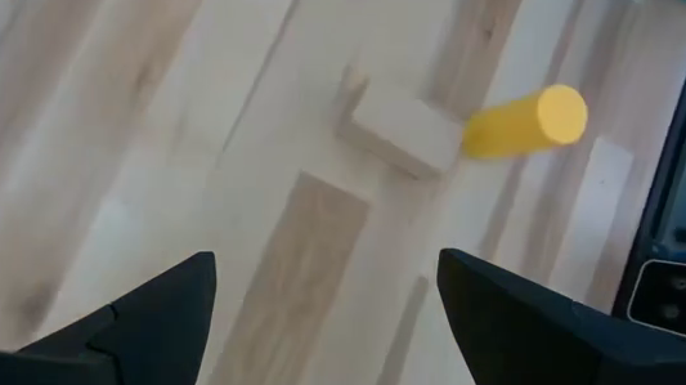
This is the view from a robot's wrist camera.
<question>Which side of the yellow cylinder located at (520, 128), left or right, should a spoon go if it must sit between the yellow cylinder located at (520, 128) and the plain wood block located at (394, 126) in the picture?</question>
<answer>Left.</answer>
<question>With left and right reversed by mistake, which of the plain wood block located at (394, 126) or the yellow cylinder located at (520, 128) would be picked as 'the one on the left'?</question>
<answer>The yellow cylinder.</answer>
